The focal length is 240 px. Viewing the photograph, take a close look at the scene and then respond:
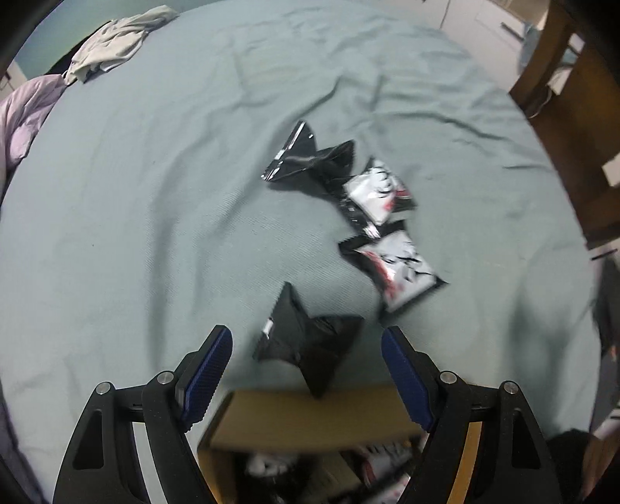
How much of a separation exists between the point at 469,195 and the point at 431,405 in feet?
0.711

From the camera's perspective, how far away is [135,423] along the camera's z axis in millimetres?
127

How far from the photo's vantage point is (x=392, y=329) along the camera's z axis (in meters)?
0.109

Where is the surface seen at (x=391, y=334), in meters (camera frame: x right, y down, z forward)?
(0.040, 0.033, 0.106)

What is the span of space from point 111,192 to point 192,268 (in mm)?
132

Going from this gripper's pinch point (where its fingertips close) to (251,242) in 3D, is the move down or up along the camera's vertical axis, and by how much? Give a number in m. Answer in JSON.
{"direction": "up", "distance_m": 0.051}

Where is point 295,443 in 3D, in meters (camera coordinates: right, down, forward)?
(-0.005, 0.078, 0.082)

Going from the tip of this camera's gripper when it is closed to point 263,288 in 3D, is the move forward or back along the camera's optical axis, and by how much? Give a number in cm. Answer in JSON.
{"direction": "forward", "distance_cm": 3.3}

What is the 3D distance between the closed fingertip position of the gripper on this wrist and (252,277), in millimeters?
58

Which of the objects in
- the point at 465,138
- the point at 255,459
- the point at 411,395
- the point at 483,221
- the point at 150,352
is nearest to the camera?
the point at 411,395

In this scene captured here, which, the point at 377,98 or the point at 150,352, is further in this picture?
the point at 377,98

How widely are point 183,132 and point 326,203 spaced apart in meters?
0.160

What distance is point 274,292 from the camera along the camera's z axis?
0.164 metres

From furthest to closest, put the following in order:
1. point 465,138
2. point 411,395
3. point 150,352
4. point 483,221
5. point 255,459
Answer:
point 465,138 → point 483,221 → point 150,352 → point 255,459 → point 411,395

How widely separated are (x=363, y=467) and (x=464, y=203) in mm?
240

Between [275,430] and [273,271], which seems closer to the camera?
[275,430]

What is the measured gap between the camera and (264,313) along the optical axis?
160 mm

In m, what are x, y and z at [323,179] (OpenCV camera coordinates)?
(0.011, -0.060, 0.161)

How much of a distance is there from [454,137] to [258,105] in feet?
0.725

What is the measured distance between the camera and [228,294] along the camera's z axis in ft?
0.527

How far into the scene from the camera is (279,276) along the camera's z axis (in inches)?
6.56

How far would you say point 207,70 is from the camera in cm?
21.4

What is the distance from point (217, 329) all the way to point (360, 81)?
0.920 feet

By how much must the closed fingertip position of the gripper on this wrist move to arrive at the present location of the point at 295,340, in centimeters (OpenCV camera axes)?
(-0.7, 1.0, 0.4)

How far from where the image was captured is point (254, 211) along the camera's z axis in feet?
0.574

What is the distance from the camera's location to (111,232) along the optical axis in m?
0.160

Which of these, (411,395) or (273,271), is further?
(273,271)
